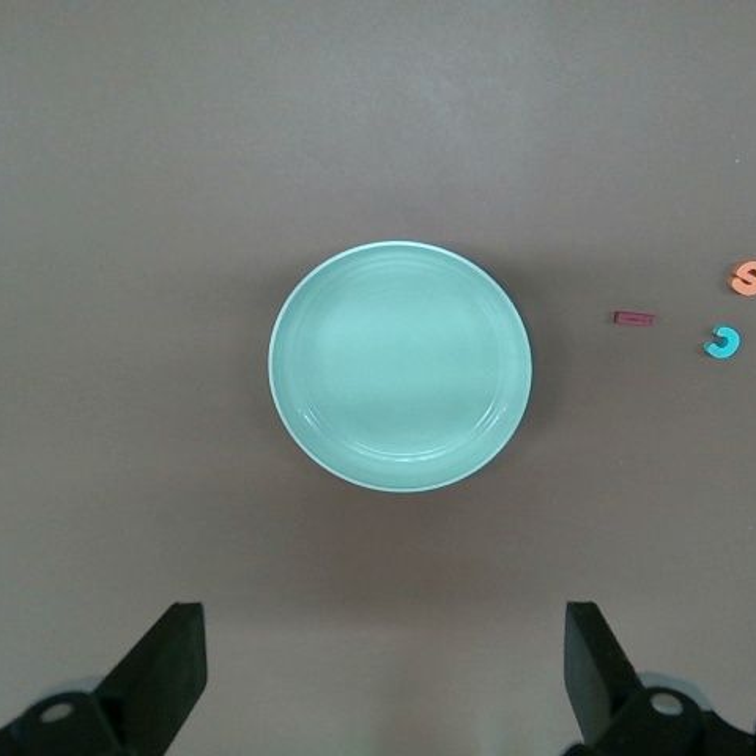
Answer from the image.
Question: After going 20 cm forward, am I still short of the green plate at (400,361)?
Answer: Yes

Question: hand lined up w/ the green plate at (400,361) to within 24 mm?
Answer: No

